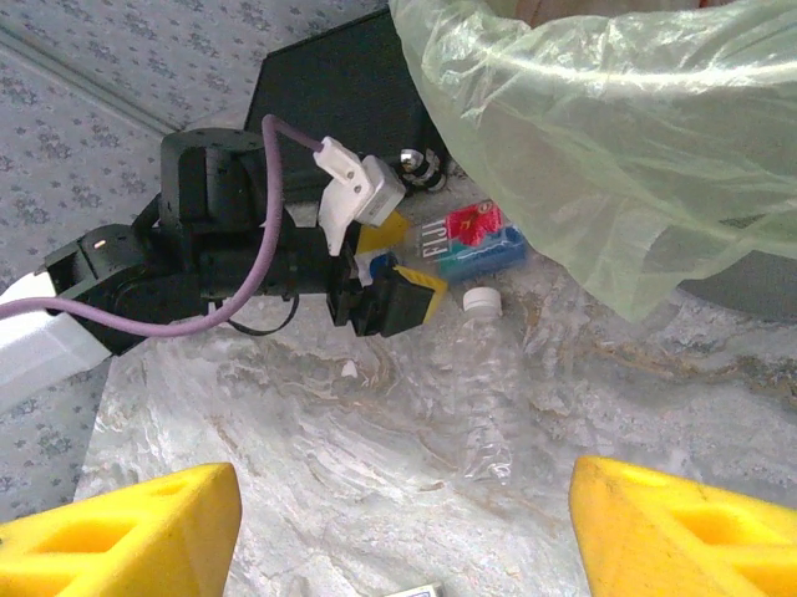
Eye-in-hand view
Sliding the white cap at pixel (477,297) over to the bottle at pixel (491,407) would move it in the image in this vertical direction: down.
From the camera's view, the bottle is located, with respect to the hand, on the right.
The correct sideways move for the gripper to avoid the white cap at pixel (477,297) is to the left.
